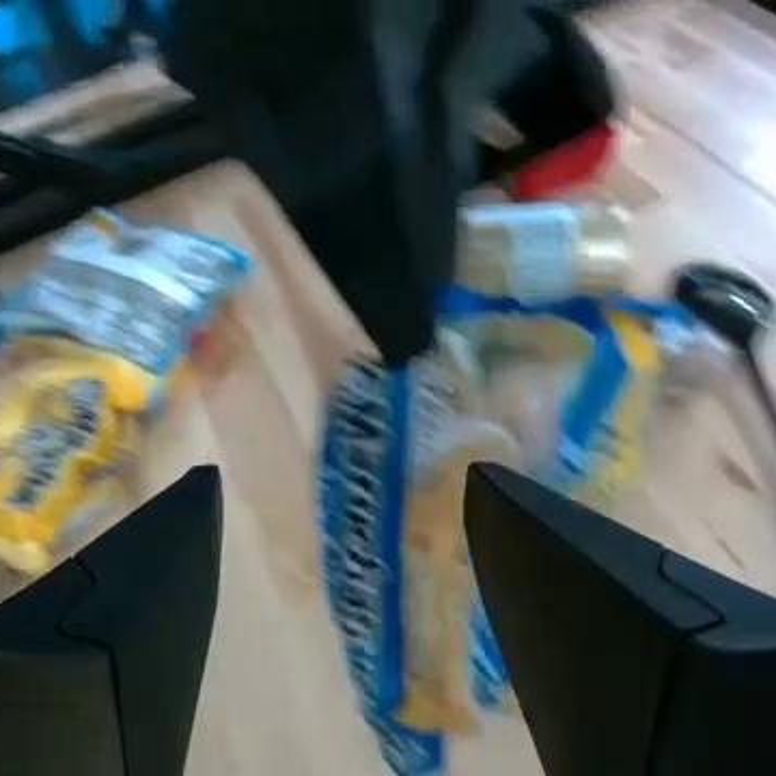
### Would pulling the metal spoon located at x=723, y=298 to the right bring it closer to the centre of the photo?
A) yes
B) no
B

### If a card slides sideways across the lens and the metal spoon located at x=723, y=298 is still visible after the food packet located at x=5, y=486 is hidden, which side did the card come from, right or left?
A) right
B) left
B

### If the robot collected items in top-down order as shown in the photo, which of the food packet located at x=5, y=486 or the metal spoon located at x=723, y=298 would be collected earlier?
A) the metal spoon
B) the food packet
A

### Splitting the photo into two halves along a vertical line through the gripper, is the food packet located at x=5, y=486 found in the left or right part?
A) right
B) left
B

